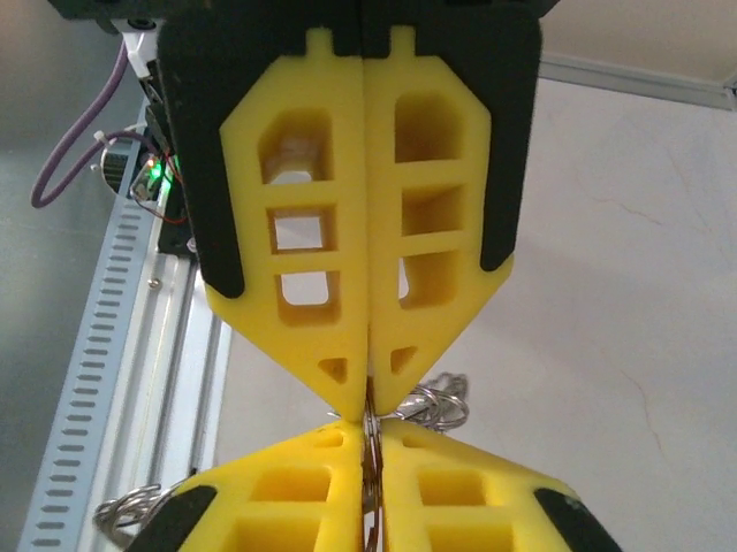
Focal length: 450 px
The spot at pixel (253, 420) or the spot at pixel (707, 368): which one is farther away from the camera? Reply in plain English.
Comparing the spot at pixel (253, 420) with the spot at pixel (707, 368), the object at greater depth is the spot at pixel (707, 368).
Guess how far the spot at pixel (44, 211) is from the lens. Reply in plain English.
The camera depth at the spot at pixel (44, 211) is 41.9 centimeters.
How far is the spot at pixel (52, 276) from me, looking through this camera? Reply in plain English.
The camera depth at the spot at pixel (52, 276) is 39.9 centimeters.
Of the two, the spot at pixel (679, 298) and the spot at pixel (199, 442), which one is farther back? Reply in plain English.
Of the pair the spot at pixel (679, 298) and the spot at pixel (199, 442), the one farther out is the spot at pixel (679, 298).
